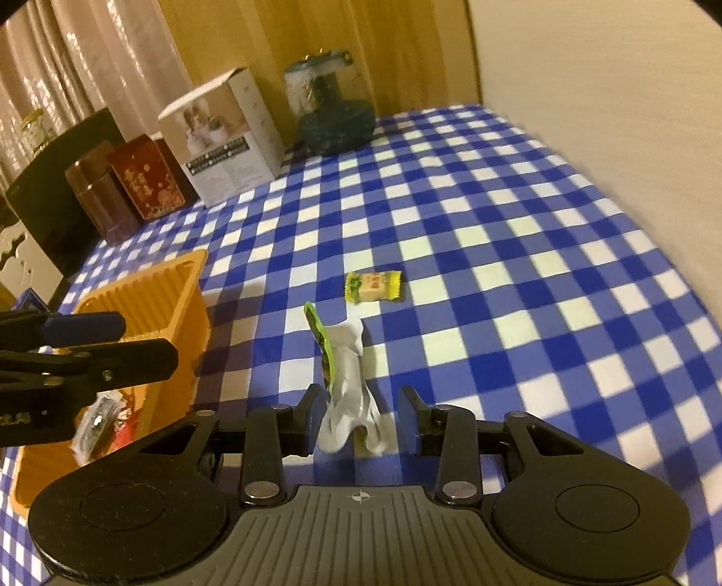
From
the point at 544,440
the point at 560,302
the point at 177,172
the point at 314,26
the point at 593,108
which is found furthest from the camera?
the point at 177,172

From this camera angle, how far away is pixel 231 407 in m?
0.243

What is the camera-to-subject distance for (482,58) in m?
0.450

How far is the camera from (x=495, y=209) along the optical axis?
0.316m

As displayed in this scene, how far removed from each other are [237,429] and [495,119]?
23.11 inches

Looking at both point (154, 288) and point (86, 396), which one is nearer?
point (86, 396)

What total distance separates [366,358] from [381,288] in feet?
0.197

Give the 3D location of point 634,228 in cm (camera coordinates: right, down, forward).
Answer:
(27.4, -8.4, 24.7)

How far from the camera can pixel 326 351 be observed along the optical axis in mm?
218

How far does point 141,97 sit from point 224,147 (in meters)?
1.203

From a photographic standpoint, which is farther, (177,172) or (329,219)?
(177,172)

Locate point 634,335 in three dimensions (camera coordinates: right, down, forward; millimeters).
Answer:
(204, 17, 189)

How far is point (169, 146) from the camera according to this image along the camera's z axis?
41.7 centimetres

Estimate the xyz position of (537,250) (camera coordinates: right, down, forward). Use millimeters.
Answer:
(157, -55, 267)

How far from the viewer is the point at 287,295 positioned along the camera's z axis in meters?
0.308

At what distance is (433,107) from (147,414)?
25.49 inches

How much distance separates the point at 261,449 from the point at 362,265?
0.825ft

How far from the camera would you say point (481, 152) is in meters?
0.401

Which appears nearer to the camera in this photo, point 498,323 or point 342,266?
point 498,323

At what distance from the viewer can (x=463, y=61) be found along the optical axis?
47.5cm

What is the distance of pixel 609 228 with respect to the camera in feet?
0.844

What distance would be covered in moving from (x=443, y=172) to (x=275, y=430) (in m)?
0.388

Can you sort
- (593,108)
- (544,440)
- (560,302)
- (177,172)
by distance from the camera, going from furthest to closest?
(177,172) > (593,108) > (560,302) > (544,440)
